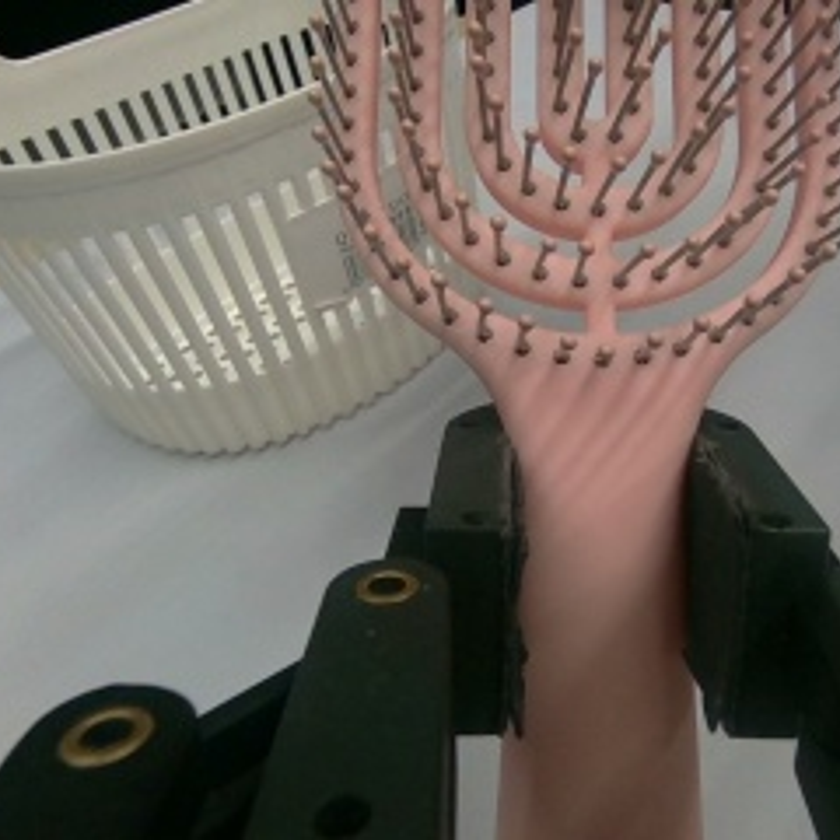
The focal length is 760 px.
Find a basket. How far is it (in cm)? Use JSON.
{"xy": [113, 159], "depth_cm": 16.6}
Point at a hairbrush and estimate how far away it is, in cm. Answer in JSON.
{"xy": [600, 376], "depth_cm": 8.2}
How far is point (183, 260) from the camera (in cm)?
18.7
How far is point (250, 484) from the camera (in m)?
0.234
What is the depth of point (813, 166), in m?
0.082
